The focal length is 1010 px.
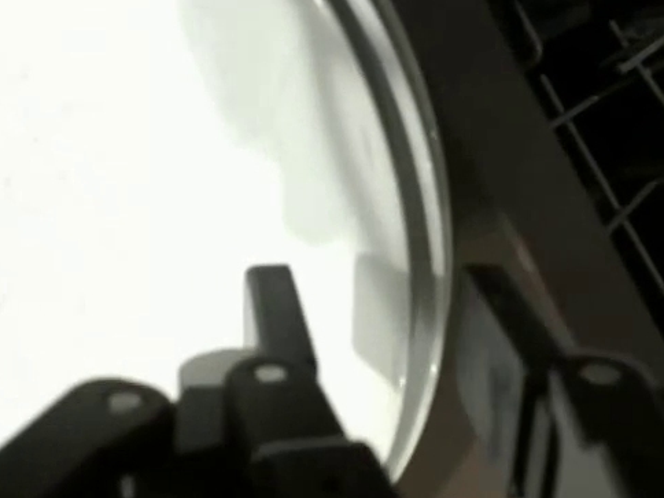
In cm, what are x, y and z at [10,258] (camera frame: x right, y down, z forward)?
(-8.8, 0.3, 26.6)

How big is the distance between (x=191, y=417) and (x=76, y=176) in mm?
130

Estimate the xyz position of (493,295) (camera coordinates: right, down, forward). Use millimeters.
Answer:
(24, 7, 158)

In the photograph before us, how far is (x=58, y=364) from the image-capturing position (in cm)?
26.7

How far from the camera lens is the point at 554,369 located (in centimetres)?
13.5

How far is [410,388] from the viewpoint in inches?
7.89

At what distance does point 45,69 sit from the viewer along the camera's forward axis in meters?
0.233

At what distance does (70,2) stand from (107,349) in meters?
0.087

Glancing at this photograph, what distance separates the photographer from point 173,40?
0.208 meters

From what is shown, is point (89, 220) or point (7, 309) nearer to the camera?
point (89, 220)

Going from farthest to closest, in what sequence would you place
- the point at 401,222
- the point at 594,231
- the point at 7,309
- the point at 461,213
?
the point at 7,309 > the point at 594,231 > the point at 461,213 > the point at 401,222

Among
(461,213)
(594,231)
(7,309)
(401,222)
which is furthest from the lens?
(7,309)

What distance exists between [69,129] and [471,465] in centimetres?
12.2

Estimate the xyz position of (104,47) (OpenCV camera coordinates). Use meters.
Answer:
(-0.051, -0.045, 0.221)

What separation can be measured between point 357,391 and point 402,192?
43 mm

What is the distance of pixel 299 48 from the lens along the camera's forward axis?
0.618 feet

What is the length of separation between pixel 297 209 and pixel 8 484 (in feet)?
0.357

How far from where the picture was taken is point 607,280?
23.8 centimetres

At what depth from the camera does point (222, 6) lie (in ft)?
0.645

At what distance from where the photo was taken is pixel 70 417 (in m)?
0.114

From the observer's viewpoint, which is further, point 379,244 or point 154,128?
point 154,128

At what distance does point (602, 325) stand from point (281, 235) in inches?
2.95

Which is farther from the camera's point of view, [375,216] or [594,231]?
[594,231]
